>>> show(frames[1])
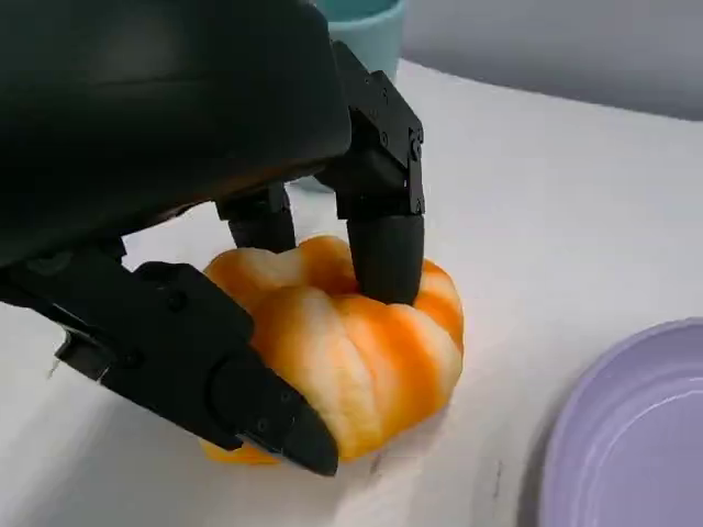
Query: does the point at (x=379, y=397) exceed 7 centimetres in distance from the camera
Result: Yes
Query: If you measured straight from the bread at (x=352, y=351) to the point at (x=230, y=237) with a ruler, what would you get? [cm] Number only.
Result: 14.3
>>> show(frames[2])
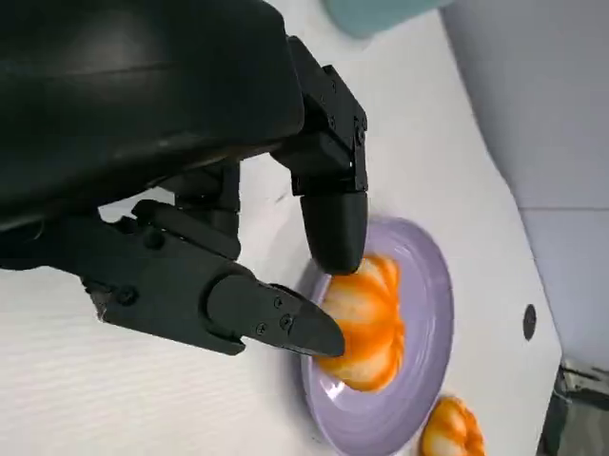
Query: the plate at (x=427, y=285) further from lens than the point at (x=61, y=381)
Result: Yes
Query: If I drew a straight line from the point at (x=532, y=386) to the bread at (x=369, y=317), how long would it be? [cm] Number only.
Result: 51.1
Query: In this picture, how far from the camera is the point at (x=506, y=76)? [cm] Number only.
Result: 47.9
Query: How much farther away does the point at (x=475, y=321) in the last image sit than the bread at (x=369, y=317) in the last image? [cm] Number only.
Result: 20.8
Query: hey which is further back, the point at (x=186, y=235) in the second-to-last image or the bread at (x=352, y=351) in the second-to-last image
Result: point at (x=186, y=235) in the second-to-last image
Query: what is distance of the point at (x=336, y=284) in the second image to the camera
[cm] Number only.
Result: 26.6
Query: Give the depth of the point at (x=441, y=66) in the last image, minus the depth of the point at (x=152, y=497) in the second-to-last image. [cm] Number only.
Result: 27.8
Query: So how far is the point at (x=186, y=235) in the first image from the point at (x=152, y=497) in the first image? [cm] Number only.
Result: 13.6
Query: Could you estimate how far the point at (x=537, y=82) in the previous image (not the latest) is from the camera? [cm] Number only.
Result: 41.4
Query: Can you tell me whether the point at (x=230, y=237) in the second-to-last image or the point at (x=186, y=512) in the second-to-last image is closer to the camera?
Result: point at (x=186, y=512) in the second-to-last image
